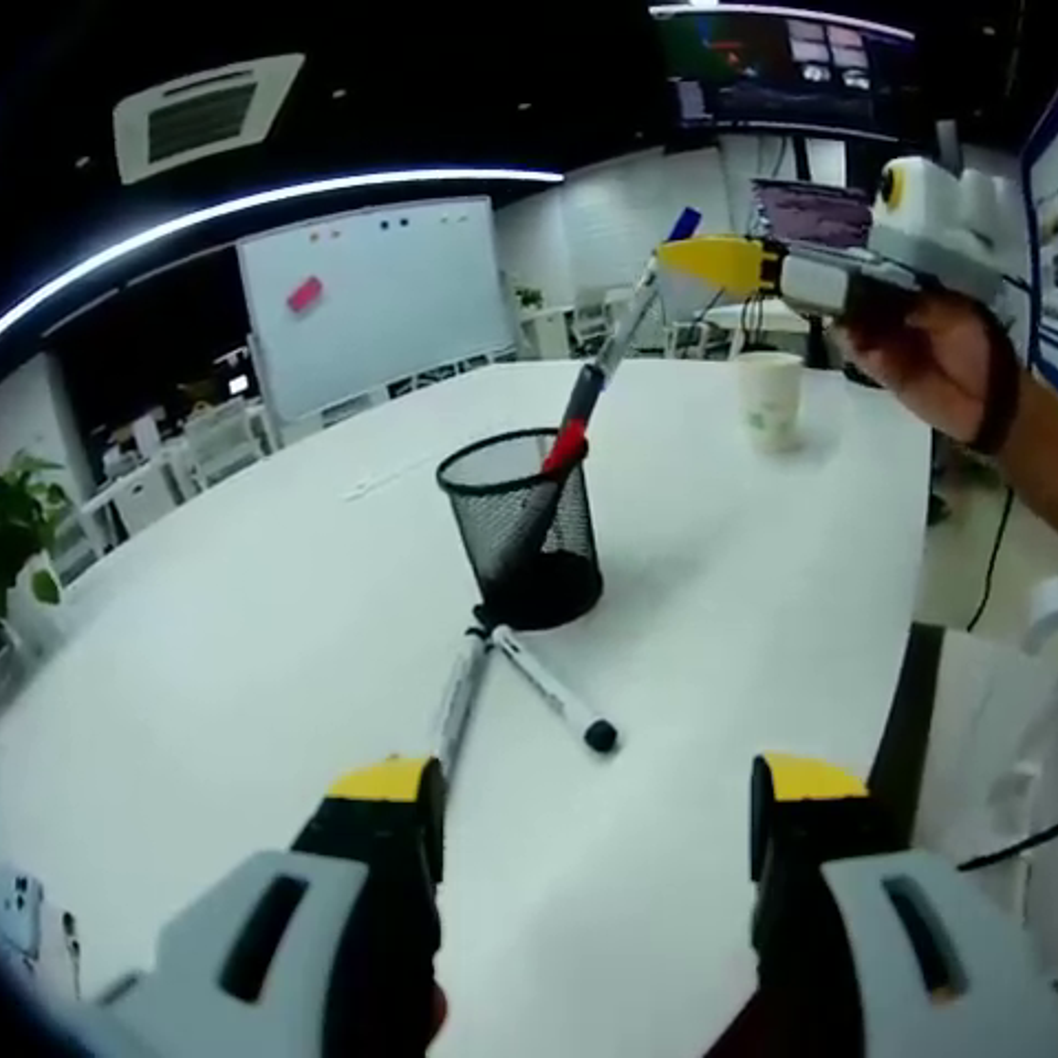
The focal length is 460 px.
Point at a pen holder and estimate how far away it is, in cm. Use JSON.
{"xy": [523, 516], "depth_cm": 23.4}
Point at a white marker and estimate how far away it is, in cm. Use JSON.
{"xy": [596, 732], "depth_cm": 18.9}
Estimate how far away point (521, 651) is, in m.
0.24
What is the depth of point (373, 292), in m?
1.15
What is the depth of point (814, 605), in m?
0.25
